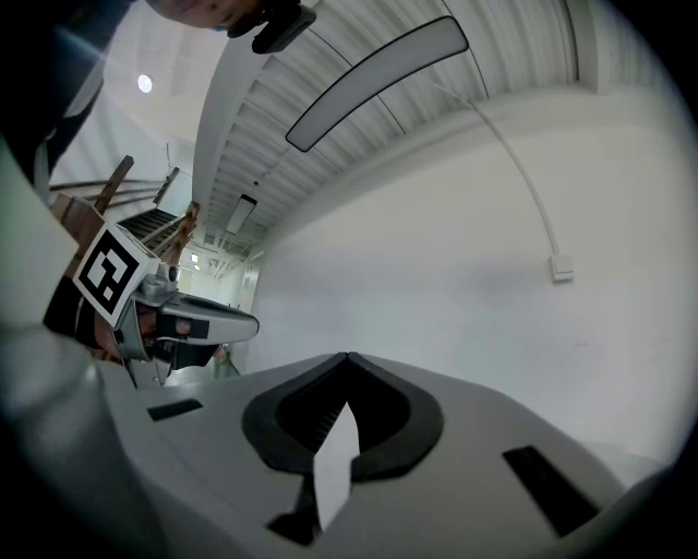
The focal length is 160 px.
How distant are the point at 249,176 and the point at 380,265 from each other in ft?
6.450

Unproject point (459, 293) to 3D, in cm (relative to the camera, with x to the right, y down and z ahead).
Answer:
(43.9, 6.2, 59.1)

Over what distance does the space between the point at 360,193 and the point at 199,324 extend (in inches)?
52.57

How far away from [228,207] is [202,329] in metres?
2.974

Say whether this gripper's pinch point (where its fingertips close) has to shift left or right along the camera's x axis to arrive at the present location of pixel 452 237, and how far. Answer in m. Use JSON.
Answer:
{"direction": "right", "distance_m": 0.468}

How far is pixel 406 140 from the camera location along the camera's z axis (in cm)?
105.8

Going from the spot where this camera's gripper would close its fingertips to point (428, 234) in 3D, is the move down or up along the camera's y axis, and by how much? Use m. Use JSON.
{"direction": "up", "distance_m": 0.266}

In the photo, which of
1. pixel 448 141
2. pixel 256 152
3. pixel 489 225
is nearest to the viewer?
pixel 489 225

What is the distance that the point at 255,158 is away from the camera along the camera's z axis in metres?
1.422

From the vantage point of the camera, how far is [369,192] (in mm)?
1158

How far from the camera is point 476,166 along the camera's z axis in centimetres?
64.1

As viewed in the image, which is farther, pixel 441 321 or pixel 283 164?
pixel 283 164

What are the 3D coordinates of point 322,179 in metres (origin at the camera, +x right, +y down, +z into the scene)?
(-0.331, -1.166, 1.783)

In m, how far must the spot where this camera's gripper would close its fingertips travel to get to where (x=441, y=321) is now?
0.640

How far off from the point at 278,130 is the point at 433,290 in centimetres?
178.9

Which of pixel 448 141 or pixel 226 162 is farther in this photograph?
pixel 226 162

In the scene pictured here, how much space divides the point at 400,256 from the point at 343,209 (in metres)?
0.744

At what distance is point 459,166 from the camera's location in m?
0.706

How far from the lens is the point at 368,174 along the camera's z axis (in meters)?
1.246

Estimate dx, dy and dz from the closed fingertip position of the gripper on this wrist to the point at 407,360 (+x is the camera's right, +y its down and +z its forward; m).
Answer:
(0.255, 0.307, 0.546)

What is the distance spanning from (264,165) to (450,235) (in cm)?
196.6

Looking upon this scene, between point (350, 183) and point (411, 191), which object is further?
point (350, 183)

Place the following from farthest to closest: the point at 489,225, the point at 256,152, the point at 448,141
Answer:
the point at 256,152 > the point at 448,141 > the point at 489,225

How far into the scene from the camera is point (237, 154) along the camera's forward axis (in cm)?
131.5

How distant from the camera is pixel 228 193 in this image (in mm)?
1874

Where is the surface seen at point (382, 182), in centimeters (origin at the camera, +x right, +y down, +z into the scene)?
(23.2, -68.5, 108.8)

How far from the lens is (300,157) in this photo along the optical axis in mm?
1468
